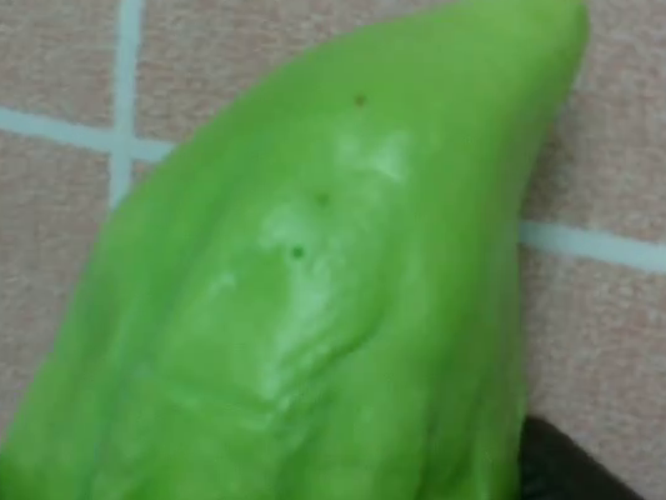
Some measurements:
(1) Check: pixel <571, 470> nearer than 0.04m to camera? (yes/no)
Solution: No.
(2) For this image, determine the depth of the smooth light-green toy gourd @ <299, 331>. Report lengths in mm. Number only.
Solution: 87
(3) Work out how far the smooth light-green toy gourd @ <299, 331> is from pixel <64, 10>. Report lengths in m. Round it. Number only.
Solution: 0.08
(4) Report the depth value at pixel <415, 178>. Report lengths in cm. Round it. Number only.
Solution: 9
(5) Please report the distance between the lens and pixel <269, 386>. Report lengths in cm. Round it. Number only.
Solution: 9
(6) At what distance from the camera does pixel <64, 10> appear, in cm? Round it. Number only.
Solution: 15
